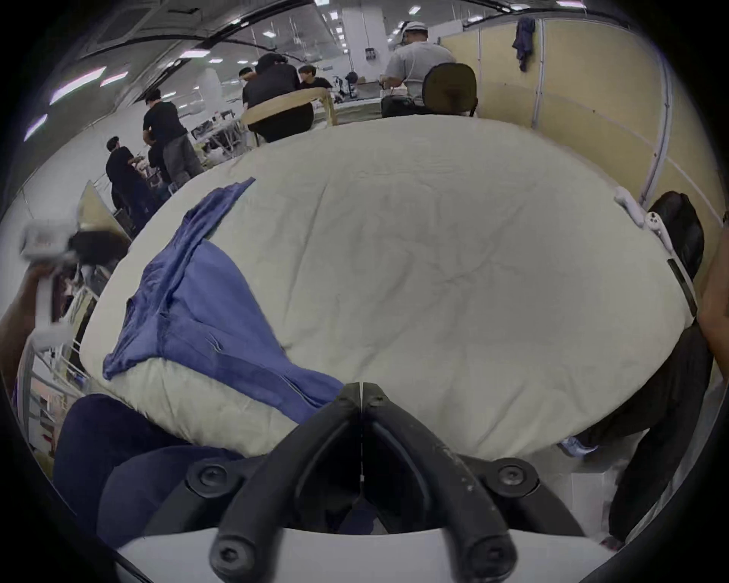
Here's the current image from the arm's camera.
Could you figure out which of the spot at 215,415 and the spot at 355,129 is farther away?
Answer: The spot at 355,129
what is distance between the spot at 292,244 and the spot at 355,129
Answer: 690 mm
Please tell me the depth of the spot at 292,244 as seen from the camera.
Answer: 282 mm
